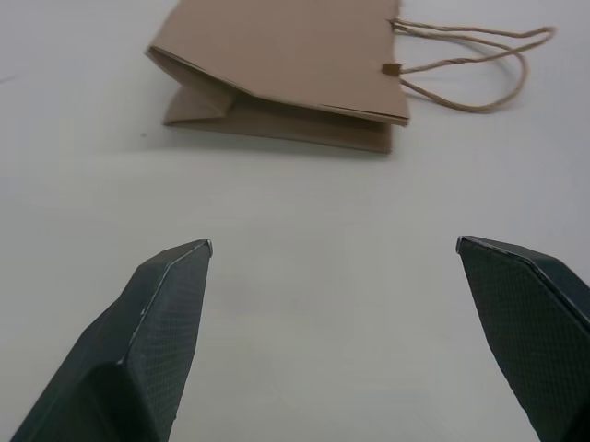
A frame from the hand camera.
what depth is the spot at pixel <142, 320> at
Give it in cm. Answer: 6.0
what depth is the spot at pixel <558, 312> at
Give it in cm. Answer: 6.3
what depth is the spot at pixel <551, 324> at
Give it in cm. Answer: 6.4
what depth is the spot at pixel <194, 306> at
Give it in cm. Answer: 8.5
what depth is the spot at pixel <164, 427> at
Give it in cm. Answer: 6.4
